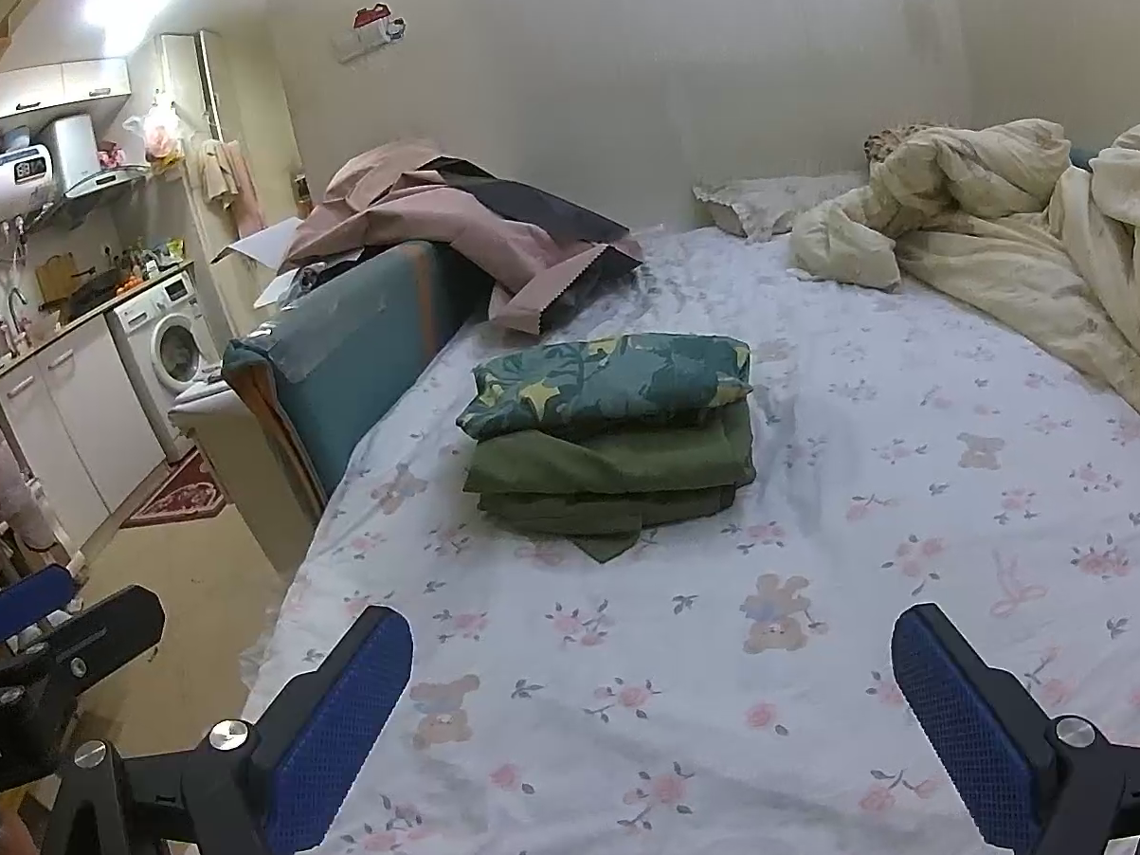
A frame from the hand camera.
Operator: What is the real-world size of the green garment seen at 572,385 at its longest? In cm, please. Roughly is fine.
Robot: About 28 cm, I think.
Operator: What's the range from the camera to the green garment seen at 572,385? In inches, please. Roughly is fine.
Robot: Around 21 in.
